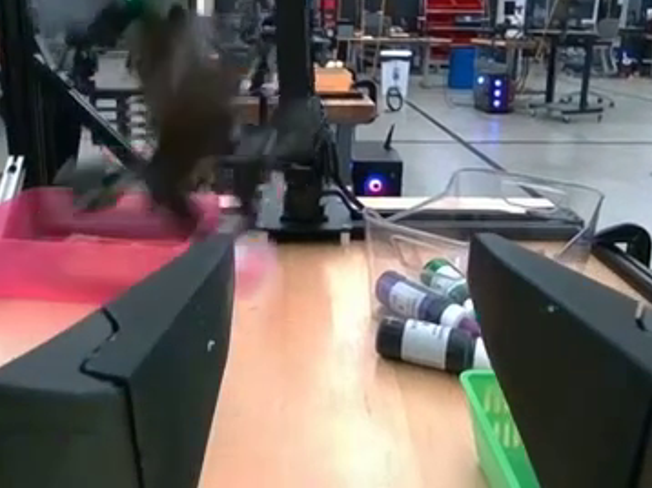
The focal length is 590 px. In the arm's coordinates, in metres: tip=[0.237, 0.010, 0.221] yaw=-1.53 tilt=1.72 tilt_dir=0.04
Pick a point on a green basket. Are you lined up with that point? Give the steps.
Green basket: pixel (501, 454)
Going straight down, the gripper lands: below the picture
Gap right in the picture ≈ 0.106 m
Gap up in the picture ≈ 0.196 m
Picture right, in the arm's axes = (cos(yaw), sin(yaw)) = (cos(-1.53), sin(-1.53)) = (0.041, -0.999)
Picture up, in the arm's axes = (-sin(yaw), cos(yaw)) = (0.999, 0.041)
Move = gap right × picture right + gap up × picture up = 0.106 × (0.041, -0.999) + 0.196 × (0.999, 0.041) = (0.200, -0.098) m
Target = tip + move = (0.237, 0.010) + (0.200, -0.098) = (0.437, -0.088) m
Distance to move = √(0.200² + (-0.098)²) = 0.223 m
Lined up (within 0.02 m)? 0.223 ≥ 0.02, so no
